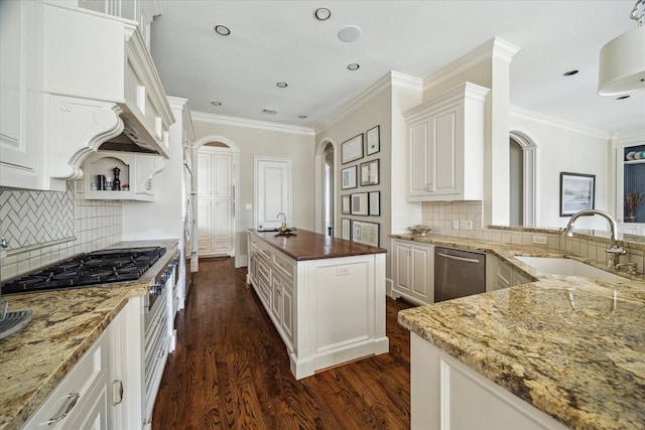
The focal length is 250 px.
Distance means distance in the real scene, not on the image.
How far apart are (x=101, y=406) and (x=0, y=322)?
410mm

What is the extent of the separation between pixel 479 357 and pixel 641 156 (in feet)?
26.1

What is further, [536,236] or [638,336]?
[536,236]

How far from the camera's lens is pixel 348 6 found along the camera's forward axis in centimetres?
218

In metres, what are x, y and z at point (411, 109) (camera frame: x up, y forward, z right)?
(1.34, 3.23, 1.13)

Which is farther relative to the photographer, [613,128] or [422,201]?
[613,128]

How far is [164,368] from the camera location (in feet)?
6.26

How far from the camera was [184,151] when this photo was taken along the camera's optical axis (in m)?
3.07

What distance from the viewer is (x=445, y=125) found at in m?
2.86

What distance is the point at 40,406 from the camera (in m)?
0.54

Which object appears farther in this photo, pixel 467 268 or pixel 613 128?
pixel 613 128

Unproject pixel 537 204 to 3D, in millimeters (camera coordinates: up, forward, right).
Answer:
(172, 4352, 3676)

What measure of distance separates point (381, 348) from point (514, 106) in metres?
4.69

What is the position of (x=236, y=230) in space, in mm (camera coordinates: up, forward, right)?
(-296, 4980, -1685)

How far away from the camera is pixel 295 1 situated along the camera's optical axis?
2123 mm

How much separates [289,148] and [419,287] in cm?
380

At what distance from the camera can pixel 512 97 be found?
4.01 meters

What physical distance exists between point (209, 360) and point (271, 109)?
12.7 ft

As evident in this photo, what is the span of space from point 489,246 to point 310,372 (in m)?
1.93

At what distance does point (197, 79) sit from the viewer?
3391 millimetres

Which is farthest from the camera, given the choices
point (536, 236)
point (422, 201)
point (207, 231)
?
point (207, 231)

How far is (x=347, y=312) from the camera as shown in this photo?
1.97 meters

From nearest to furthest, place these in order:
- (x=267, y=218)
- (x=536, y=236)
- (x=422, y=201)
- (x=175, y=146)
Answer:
1. (x=536, y=236)
2. (x=175, y=146)
3. (x=422, y=201)
4. (x=267, y=218)
